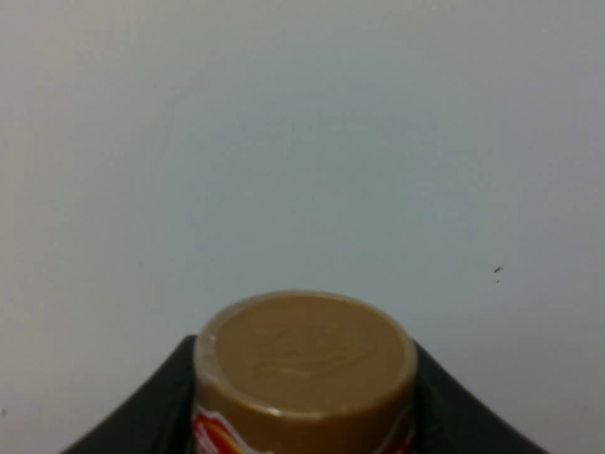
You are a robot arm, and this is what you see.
Looking at pixel column 292, row 99 and pixel column 535, row 402, the one further back is pixel column 535, row 402.
Looking at pixel column 535, row 218 and pixel column 59, row 184, the one further back is pixel column 535, row 218.
The z-distance from the camera to pixel column 158, row 275 is 9.7 inches.
From the viewpoint of this photo, pixel column 397, row 79 is 9.1 inches away.
From the viewpoint of this photo, pixel column 115, row 395 is 10.4 inches away.
